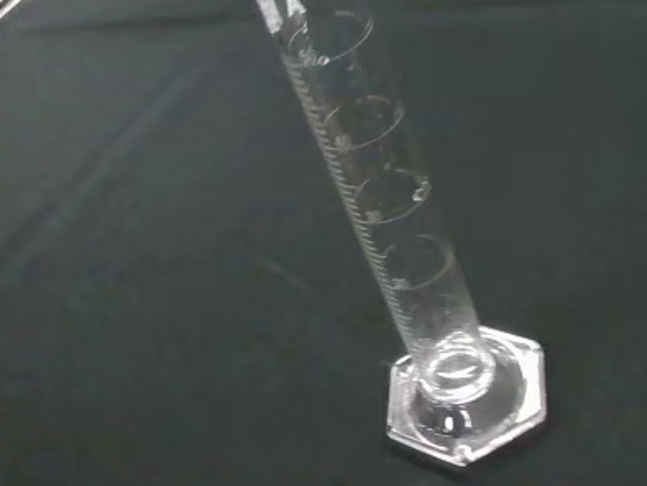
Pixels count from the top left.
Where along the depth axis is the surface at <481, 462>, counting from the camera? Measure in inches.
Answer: 13.5 inches
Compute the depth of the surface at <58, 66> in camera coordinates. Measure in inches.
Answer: 27.4 inches
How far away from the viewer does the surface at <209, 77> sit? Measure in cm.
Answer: 61.1 centimetres
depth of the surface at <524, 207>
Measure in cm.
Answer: 42.7 centimetres
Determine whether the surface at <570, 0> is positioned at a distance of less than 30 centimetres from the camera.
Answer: no
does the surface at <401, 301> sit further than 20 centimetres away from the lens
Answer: yes
